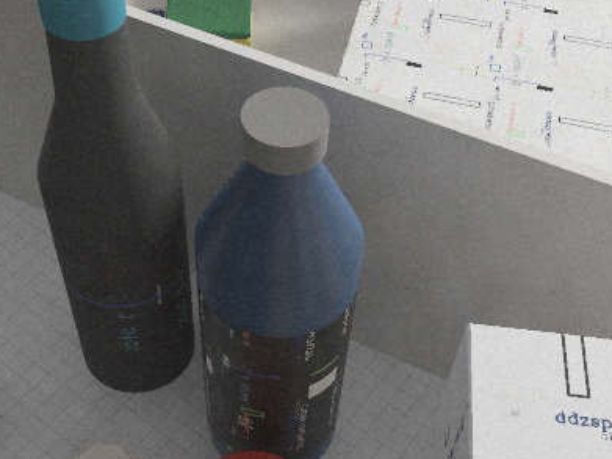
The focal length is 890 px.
[request] Is the surface at (329, 404) or is the bottle seen at (277, 285) the farther one from the camera? Use a full sentence.
[reply] Between the bottle seen at (277, 285) and the surface at (329, 404), the one that lies farther from the camera is the surface at (329, 404).
[request] Is the surface at (280, 370) or is the surface at (403, 312) the farther one from the camera? Use a full sentence.
[reply] Between the surface at (403, 312) and the surface at (280, 370), the one that lies farther from the camera is the surface at (403, 312).
[request] Is the surface at (446, 185) or is the surface at (196, 408) the farther one from the camera? Use a full sentence.
[reply] Between the surface at (196, 408) and the surface at (446, 185), the one that lies farther from the camera is the surface at (196, 408).
[request] What's the distance from my viewpoint to the surface at (376, 187)? Use a full sentence.
[reply] By my estimate, the surface at (376, 187) is 40 cm from the camera.
[request] Tell me the distance from the camera to the surface at (240, 359). Use a full sentence.
[reply] The surface at (240, 359) appears at a camera distance of 36 cm.
[request] What distance separates the bottle seen at (277, 285) from the surface at (376, 187)? Use a full sentence.
[reply] The distance from the bottle seen at (277, 285) to the surface at (376, 187) is 9 cm.
